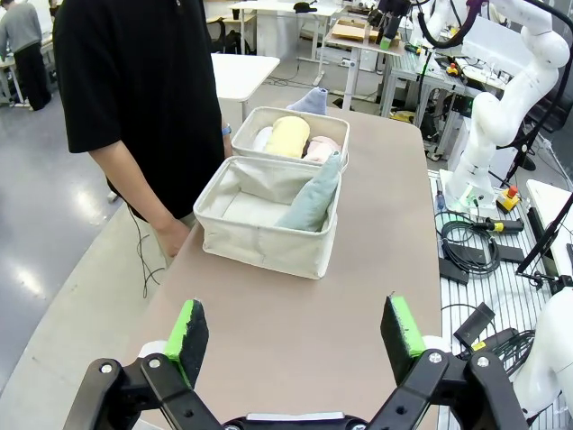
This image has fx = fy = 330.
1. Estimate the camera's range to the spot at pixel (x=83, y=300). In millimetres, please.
The camera is 1531 mm from the spot at pixel (x=83, y=300).
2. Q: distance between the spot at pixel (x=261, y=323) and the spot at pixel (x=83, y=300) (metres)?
Around 1.451 m.
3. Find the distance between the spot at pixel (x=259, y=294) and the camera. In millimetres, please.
Somewhere near 649 mm.
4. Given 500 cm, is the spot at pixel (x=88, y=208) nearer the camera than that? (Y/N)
Y
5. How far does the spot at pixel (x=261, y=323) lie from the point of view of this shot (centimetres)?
The camera is 60.4 cm from the spot at pixel (x=261, y=323).
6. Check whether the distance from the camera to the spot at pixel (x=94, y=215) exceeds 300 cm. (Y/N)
N
